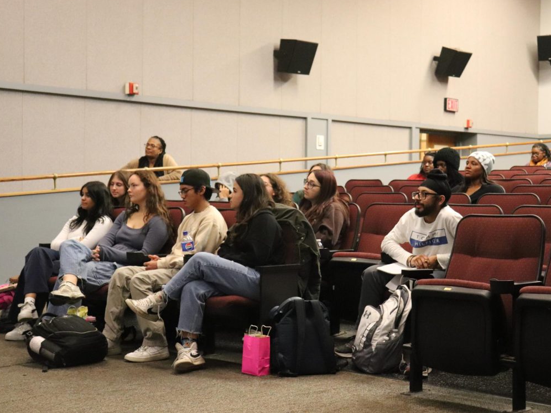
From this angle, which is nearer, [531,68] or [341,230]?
[341,230]

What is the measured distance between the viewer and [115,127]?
8540mm

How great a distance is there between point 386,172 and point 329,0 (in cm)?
288

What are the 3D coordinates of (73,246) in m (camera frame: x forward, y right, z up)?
(4.33, -1.21, -0.24)

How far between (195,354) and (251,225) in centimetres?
72

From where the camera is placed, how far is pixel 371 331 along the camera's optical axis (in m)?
3.46

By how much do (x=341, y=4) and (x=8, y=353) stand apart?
8563 mm

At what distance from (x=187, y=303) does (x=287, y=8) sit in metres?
7.60

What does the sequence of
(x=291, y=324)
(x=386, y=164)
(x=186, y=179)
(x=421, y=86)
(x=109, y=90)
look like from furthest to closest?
(x=421, y=86)
(x=386, y=164)
(x=109, y=90)
(x=186, y=179)
(x=291, y=324)

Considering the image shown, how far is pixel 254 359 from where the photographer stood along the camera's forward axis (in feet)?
11.5

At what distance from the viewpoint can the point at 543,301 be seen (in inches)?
104

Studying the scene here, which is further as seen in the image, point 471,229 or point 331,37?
point 331,37

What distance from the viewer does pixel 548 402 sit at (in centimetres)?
297

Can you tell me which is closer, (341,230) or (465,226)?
(465,226)

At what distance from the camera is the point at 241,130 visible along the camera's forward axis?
32.5ft

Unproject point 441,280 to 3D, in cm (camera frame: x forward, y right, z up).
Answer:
(304, 70, -31)

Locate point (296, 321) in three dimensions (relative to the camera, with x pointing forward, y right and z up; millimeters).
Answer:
(3507, 104, -562)

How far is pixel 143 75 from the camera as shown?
8.79 m

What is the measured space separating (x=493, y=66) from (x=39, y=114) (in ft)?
31.2

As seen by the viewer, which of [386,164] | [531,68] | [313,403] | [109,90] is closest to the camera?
[313,403]

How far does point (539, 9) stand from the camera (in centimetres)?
1521

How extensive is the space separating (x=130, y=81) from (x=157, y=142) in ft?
5.64

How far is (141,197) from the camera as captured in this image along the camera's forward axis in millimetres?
4524
